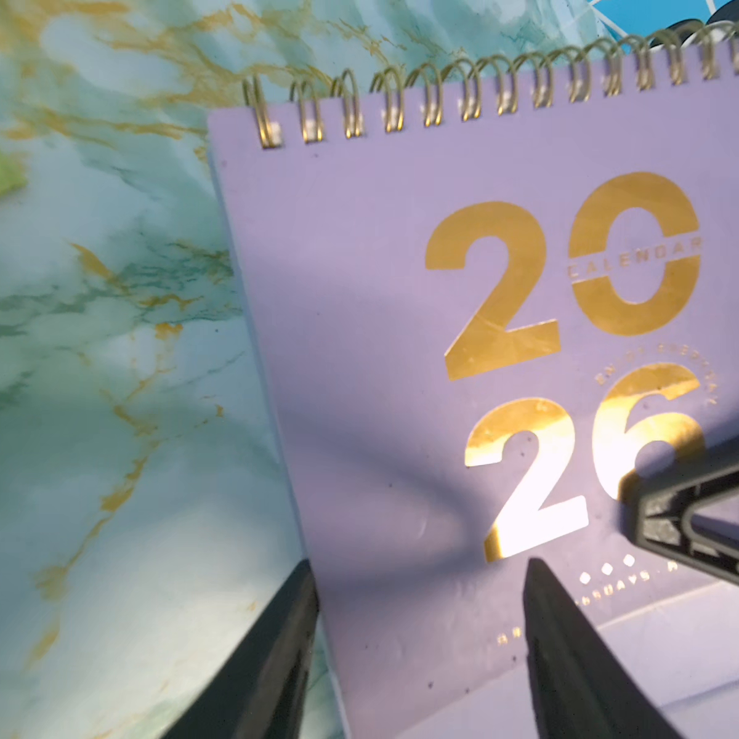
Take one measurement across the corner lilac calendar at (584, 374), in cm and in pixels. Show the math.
True size: about 13.4 cm
Opposite edges: (515, 70), (638, 608)
Size in the image = sqrt((638 - 515)^2 + (608 - 70)^2) = 552 px
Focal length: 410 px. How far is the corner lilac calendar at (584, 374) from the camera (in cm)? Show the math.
Distance from the camera = focal length * true size / size in the image = 410 * 13.4 / 552 = 10.0 cm
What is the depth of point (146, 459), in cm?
10.5
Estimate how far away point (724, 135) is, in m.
0.099
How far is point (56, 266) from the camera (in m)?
0.097
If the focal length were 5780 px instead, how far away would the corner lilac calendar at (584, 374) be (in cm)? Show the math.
Distance from the camera = focal length * true size / size in the image = 5780 * 13.4 / 552 = 140.3 cm
